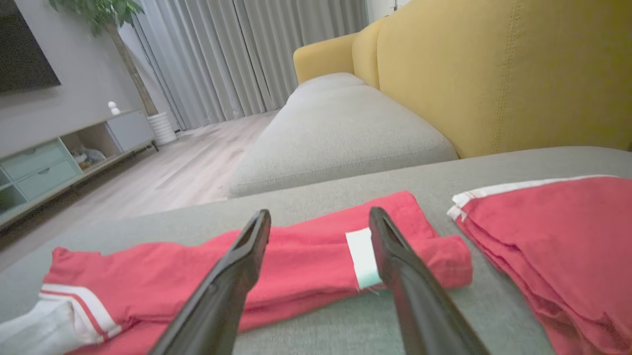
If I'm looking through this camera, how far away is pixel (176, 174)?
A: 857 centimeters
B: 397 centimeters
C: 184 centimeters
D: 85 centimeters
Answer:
C: 184 centimeters
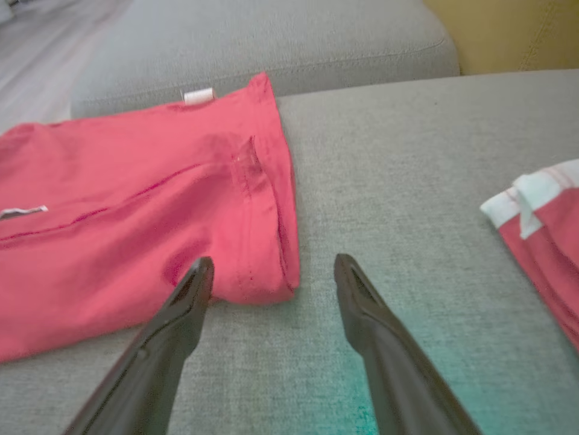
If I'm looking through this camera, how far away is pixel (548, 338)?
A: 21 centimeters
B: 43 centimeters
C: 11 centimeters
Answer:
C: 11 centimeters
